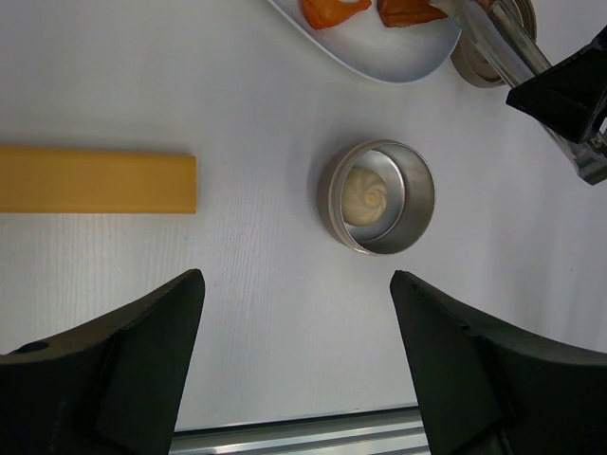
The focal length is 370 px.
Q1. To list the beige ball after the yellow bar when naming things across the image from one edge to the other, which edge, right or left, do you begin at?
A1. Left

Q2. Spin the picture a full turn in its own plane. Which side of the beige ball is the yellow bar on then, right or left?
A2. Left

